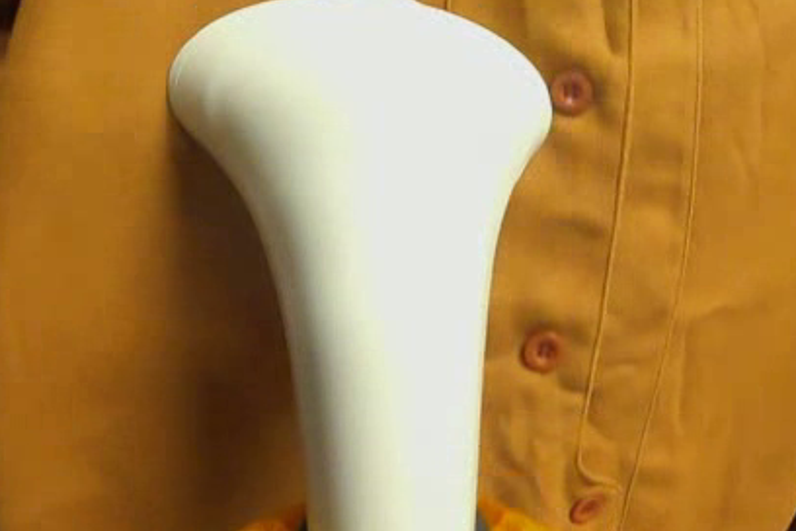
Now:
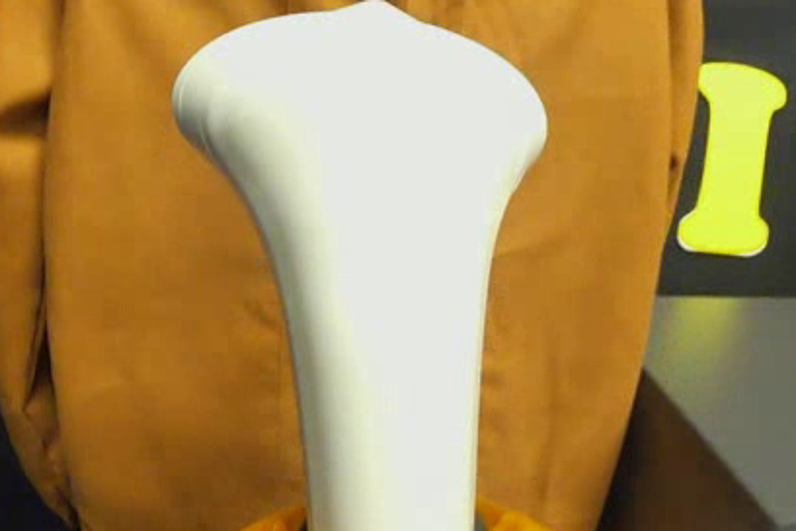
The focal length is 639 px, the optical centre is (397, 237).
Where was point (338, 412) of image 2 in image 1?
moved
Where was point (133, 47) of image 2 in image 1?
out of view
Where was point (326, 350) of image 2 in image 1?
moved
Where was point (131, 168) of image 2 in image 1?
[153, 125]
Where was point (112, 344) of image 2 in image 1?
[84, 436]
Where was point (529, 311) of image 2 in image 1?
[721, 396]
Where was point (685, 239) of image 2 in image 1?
hidden
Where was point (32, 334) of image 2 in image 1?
out of view
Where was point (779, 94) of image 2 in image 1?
out of view
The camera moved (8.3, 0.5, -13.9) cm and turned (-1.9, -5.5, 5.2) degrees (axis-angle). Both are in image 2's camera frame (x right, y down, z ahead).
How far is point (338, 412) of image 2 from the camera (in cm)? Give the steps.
Match in image 1: it moved, so can't triangulate
Estimated depth ≈ 11.1 cm
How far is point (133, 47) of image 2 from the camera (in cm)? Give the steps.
Match in image 1: out of view, so can't triangulate
Estimated depth ≈ 30.2 cm
